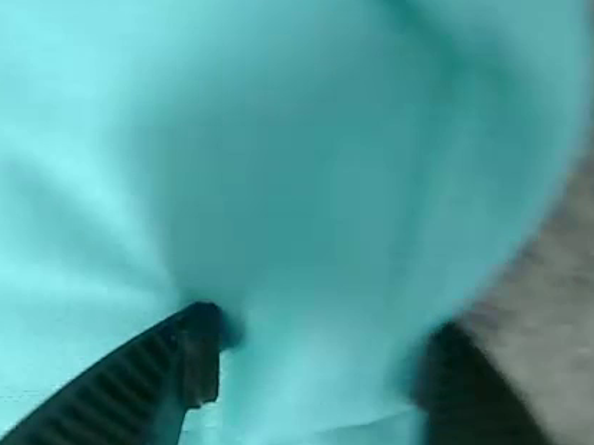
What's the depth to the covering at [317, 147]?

9.3 cm

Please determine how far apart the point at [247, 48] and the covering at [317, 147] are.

1.8 cm

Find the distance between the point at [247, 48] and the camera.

8.4 cm

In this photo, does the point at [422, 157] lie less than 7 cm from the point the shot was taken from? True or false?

False

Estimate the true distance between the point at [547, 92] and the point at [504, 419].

4.5 cm

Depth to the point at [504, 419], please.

9.4 cm

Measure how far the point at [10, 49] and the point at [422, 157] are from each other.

5.9 cm

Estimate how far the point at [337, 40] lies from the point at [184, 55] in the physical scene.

2.0 cm

